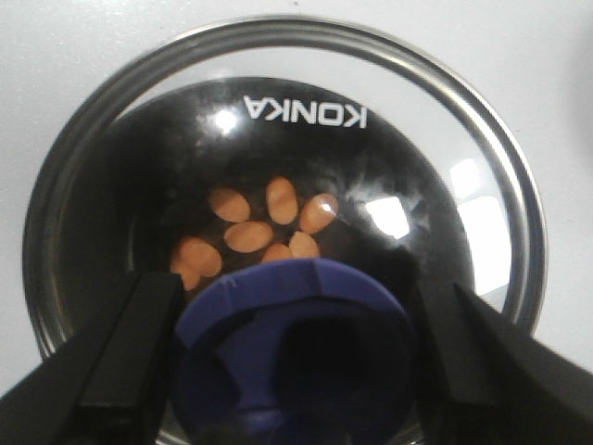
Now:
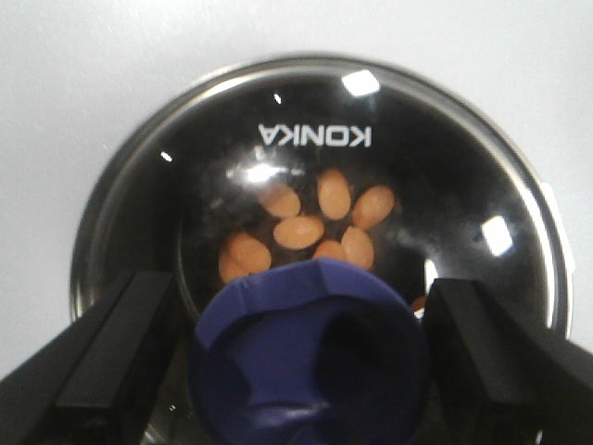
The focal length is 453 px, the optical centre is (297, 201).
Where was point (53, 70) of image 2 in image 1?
[6, 75]
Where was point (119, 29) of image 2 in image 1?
[75, 37]
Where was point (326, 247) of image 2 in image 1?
[274, 251]
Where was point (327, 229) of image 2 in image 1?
[275, 233]
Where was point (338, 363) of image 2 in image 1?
moved
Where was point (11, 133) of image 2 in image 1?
out of view
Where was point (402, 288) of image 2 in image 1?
hidden
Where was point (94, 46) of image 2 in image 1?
[48, 53]
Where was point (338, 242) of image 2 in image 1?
[286, 246]
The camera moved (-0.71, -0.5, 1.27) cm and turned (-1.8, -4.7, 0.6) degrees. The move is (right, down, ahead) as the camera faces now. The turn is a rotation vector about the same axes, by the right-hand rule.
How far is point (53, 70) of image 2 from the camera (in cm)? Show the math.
In image 1: (6, 75)
Lens distortion: small
Without the rotation = (6, 75) rotated by (1.8, 4.7, -0.6) degrees = (52, 69)
Disparity in x = 52 − 53 = -1 px, too small to triangulate
Depth by eye ≈ 24.3 cm
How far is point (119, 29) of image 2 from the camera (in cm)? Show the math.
In image 1: (75, 37)
Lens distortion: small
Without the rotation = (75, 37) rotated by (1.8, 4.7, -0.6) degrees = (115, 29)
Disparity in x = 115 − 119 = -4 px, too small to triangulate
Depth by eye ≈ 23.9 cm
